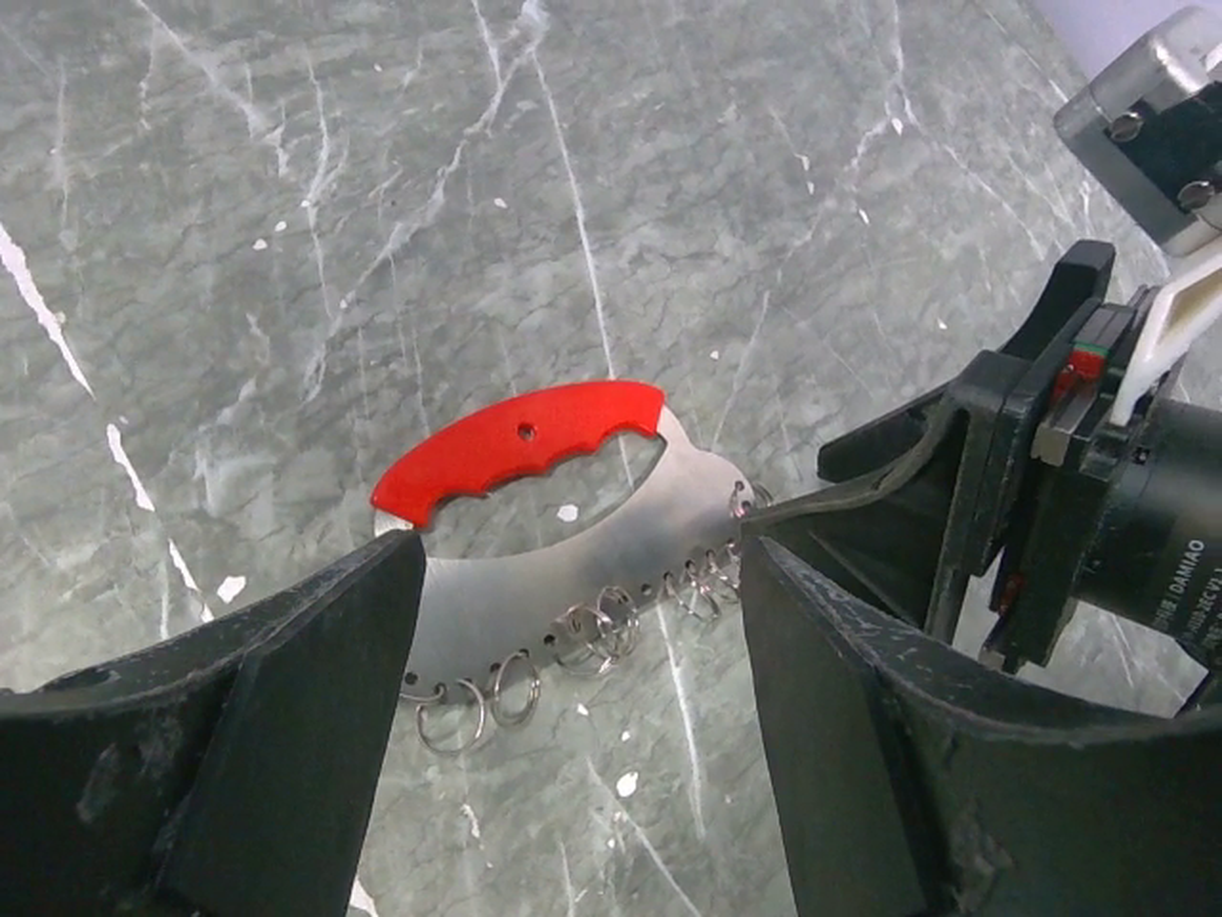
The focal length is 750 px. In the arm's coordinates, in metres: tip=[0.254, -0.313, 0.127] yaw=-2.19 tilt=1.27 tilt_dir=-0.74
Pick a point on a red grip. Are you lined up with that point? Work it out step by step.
Red grip: at (520, 438)
Going straight down, the gripper lands at: (499, 637)
Gap right in the image ≈ 0.004 m
Gap up in the image ≈ 0.070 m
Image right, in the arm's axes = (cos(yaw), sin(yaw)) = (cos(-2.19), sin(-2.19)) = (-0.580, -0.814)
Image up, in the arm's axes = (-sin(yaw), cos(yaw)) = (0.814, -0.580)
Move = gap right × image right + gap up × image up = 0.004 × (-0.580, -0.814) + 0.070 × (0.814, -0.580) = (0.055, -0.044) m
Target = tip + move = (0.254, -0.313) + (0.055, -0.044) = (0.309, -0.357) m
Distance to move = √(0.055² + (-0.044)²) = 0.070 m
Lined up (within 0.02 m)? 0.070 ≥ 0.02, so no
